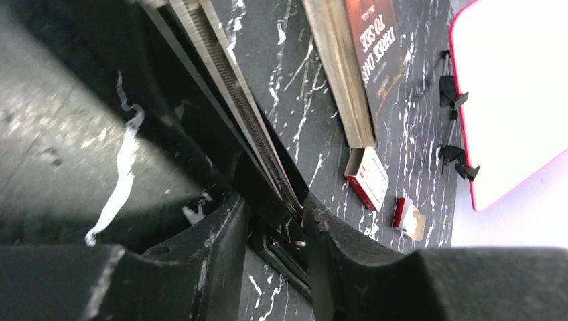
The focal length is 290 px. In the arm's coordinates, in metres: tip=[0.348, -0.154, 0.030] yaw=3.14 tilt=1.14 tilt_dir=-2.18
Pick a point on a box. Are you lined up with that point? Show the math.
Box: pixel (367, 177)
Going straight down, the gripper lands at: (274, 197)
Offset right in the image ≈ 0.130 m
Offset up in the image ≈ 0.001 m
Image right, in the arm's axes = (cos(yaw), sin(yaw)) = (cos(3.14), sin(3.14)) = (-1.000, 0.002)
Image up, in the arm's axes = (-sin(yaw), cos(yaw)) = (-0.002, -1.000)
Move = offset right · image right + offset up · image up = 0.130 · (-1.000, 0.002) + 0.001 · (-0.002, -1.000) = (-0.130, -0.001) m
New position = tip + move = (0.348, -0.154) + (-0.130, -0.001) = (0.218, -0.155) m
Length of the move = √((-0.130)² + (-0.001)²) = 0.130 m
Lined up (within 0.02 m)? 0.130 ≥ 0.02, so no
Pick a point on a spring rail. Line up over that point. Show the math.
Spring rail: pixel (228, 73)
Going straight down, the gripper lands at: (274, 197)
Offset right in the image ≈ -0.043 m
Offset up in the image ≈ 0.052 m
Image right, in the arm's axes = (cos(yaw), sin(yaw)) = (cos(3.14), sin(3.14)) = (-1.000, 0.002)
Image up, in the arm's axes = (-sin(yaw), cos(yaw)) = (-0.002, -1.000)
Move = offset right · image right + offset up · image up = -0.043 · (-1.000, 0.002) + 0.052 · (-0.002, -1.000) = (0.043, -0.052) m
New position = tip + move = (0.348, -0.154) + (0.043, -0.052) = (0.391, -0.206) m
Length of the move = √(0.043² + (-0.052)²) = 0.067 m
Lined up to begin with (within 0.02 m)? 0.067 ≥ 0.02, so no
